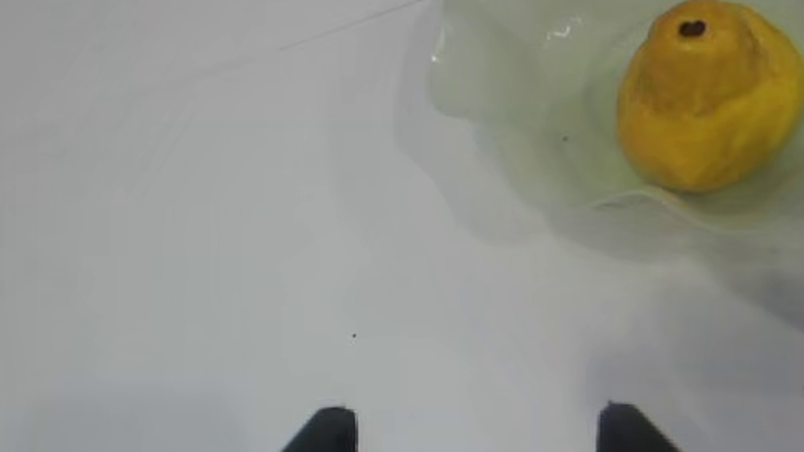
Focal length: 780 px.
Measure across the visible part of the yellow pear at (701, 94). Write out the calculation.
Physical span ≈ 6.9 cm
Edges: (632, 60), (787, 137)
Span in pixels = √((787 - 632)² + (137 - 60)²) = 173 px
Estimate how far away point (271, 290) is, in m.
0.364
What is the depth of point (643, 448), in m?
0.102
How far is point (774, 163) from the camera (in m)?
0.326
